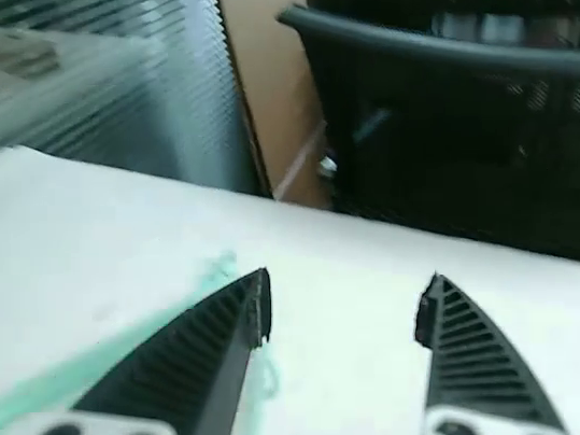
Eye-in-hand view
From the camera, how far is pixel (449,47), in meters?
Pixel (449,47) sits about 0.421 meters away.
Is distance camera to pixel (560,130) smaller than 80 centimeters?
Yes
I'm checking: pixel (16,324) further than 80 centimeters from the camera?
No
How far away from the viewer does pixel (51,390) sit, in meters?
The camera is 0.398 meters from pixel (51,390).
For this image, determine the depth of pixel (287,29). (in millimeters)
I'd estimate 1272 millimeters.
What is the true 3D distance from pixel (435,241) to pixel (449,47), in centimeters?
They're about 18.4 centimeters apart.
